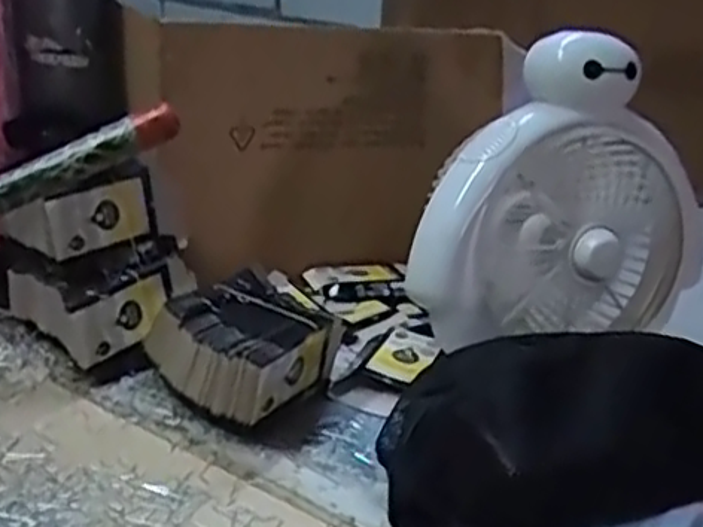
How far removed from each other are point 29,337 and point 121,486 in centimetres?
21.7

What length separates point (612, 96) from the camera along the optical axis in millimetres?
668

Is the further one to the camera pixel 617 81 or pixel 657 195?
pixel 657 195

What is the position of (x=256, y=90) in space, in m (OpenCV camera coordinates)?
(-0.085, -0.155, 0.796)

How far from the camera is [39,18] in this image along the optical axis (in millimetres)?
727

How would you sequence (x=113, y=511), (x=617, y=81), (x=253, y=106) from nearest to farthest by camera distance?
(x=113, y=511)
(x=617, y=81)
(x=253, y=106)

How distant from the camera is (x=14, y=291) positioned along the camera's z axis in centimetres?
71.0

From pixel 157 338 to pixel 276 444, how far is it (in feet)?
0.395

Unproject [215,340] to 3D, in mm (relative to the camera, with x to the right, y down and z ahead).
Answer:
(-94, 53, 608)

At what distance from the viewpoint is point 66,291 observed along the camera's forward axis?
663mm

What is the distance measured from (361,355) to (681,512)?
29.4 cm

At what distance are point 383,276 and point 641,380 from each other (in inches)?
13.11

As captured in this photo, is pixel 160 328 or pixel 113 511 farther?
pixel 160 328

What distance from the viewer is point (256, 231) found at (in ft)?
2.828

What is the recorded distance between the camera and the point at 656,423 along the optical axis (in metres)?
0.584

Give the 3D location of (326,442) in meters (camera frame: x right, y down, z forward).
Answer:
(-0.018, 0.128, 0.638)

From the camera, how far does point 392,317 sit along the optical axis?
2.637 ft

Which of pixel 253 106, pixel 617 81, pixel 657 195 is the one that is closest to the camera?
pixel 617 81

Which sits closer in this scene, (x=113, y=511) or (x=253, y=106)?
(x=113, y=511)

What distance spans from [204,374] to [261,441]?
0.206ft

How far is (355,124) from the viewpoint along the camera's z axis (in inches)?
34.08

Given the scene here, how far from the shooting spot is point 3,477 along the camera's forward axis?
21.96 inches

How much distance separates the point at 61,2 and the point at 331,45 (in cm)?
23.6
